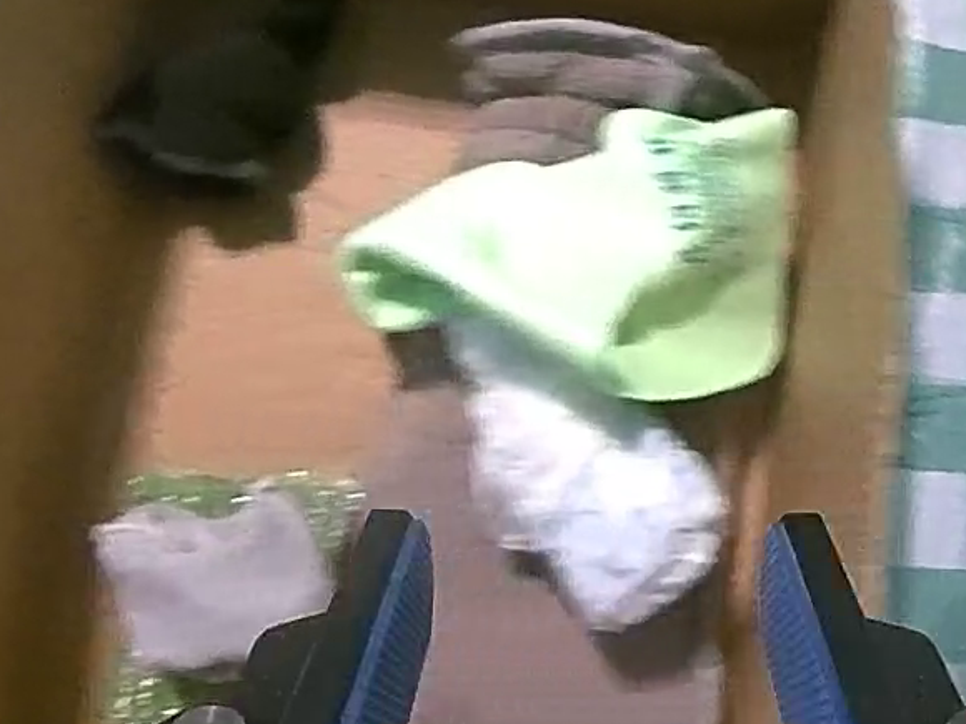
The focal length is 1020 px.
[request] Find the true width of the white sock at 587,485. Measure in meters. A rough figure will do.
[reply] 0.04 meters
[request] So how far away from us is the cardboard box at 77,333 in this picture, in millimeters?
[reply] 292 millimeters
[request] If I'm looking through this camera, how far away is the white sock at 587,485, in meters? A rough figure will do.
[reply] 0.23 meters
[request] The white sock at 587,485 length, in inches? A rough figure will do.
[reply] 3 inches
